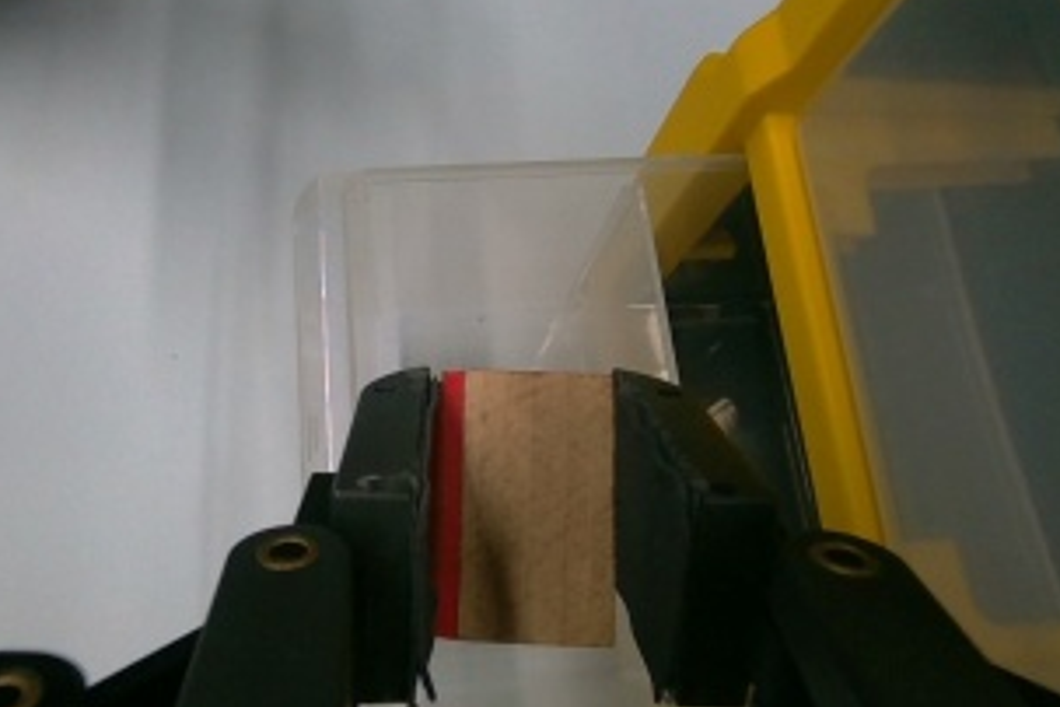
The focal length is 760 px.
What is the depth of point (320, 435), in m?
0.150
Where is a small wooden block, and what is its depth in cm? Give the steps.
Location: (523, 449)
Edges: (524, 376), (524, 642)
Apparent span = 642 − 376 = 266 px
Physical span ≈ 2.8 cm
Depth = focal length × physical span / apparent span = 760 × 2.8 / 266 = 8.0 cm
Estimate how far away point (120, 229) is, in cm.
27.0
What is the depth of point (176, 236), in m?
0.271
